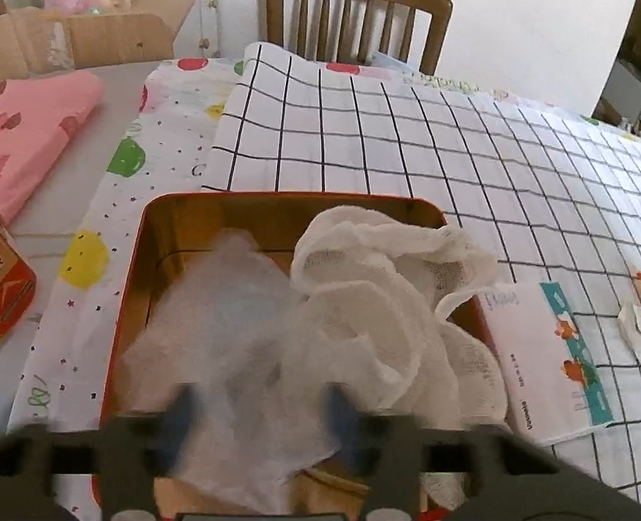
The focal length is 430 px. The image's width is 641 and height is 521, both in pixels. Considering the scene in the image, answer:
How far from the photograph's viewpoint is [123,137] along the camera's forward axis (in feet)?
1.230

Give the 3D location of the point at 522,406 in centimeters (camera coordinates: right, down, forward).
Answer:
(12.1, 8.3, 22.7)

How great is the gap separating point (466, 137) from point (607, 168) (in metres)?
0.216

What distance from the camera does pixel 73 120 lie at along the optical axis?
36.2 cm

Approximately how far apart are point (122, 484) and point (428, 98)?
509 millimetres

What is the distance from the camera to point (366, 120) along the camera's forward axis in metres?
0.433

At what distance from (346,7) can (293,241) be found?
92.9cm

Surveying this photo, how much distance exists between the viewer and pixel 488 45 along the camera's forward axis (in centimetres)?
111.3

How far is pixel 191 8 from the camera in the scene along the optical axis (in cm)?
63.0

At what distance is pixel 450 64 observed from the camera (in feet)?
3.813

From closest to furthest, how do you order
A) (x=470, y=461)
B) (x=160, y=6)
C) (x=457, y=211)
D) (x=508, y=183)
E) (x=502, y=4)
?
(x=470, y=461)
(x=457, y=211)
(x=508, y=183)
(x=160, y=6)
(x=502, y=4)

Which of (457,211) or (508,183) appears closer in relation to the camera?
(457,211)

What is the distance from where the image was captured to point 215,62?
49.6 cm

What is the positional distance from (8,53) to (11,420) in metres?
0.512

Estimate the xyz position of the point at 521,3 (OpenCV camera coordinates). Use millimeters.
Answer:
(606, -741, 1001)

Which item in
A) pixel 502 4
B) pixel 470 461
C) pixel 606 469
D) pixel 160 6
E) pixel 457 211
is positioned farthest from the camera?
pixel 502 4

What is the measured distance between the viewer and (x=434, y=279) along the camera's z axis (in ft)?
0.716

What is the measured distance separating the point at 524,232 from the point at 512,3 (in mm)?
1034

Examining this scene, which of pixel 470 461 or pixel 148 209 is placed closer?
pixel 470 461

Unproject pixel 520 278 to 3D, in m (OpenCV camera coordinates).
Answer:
(0.160, 0.012, 0.322)

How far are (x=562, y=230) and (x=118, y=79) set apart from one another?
0.518 m

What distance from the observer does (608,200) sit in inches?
16.55

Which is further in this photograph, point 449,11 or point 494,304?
point 449,11
